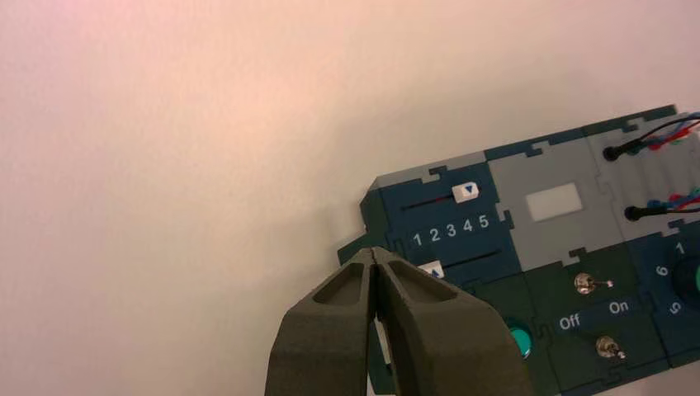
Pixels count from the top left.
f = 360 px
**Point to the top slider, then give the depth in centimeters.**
(465, 191), 29.2 cm

